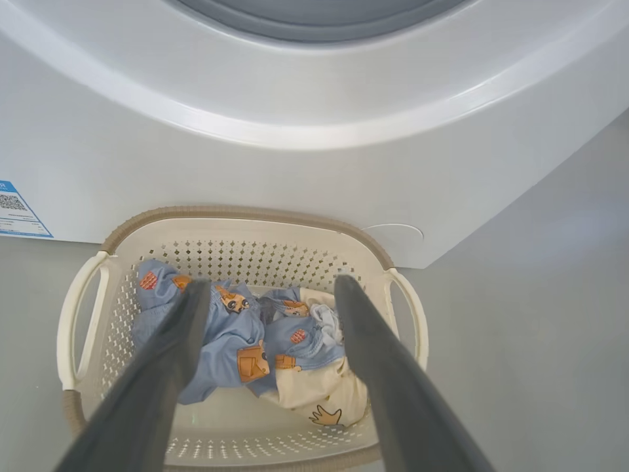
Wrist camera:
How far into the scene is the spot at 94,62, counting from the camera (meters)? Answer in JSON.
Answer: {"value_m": 0.196}
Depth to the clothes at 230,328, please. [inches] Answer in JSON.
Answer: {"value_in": 11.5}
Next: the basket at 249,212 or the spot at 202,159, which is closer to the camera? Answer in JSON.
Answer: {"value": "spot at 202,159"}
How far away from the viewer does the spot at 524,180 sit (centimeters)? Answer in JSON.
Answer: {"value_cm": 33.9}
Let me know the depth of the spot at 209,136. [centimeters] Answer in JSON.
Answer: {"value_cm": 25.0}
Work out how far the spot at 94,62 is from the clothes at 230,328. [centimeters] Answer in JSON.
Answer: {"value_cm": 23.2}
